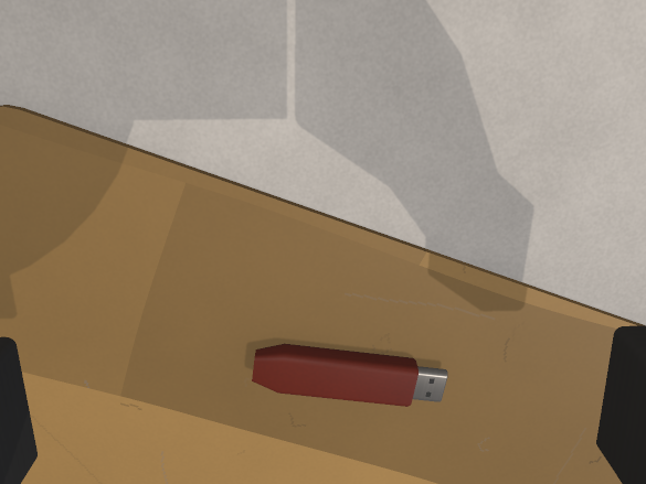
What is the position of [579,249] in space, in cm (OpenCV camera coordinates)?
(5.4, 0.2, 13.1)

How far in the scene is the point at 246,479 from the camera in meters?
0.153

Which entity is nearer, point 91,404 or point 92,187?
point 92,187

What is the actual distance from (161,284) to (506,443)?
0.089m

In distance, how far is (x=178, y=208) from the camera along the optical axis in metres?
0.124

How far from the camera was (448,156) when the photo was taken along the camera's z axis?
4.81 inches

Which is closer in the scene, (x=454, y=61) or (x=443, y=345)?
(x=454, y=61)

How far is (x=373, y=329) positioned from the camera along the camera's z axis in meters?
0.136

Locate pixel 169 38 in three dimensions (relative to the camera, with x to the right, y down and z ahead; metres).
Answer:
(-0.028, -0.037, 0.112)

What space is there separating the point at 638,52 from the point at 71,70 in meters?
0.104

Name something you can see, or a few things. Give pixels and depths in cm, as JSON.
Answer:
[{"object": "plug", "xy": [347, 375], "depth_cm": 13.4}]

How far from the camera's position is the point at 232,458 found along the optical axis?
15.0 centimetres

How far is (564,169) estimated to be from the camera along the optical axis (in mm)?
123

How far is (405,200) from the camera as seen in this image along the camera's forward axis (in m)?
0.126

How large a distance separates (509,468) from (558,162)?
0.253 feet

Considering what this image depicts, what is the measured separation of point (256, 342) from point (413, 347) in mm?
35

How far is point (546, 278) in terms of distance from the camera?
0.438 feet
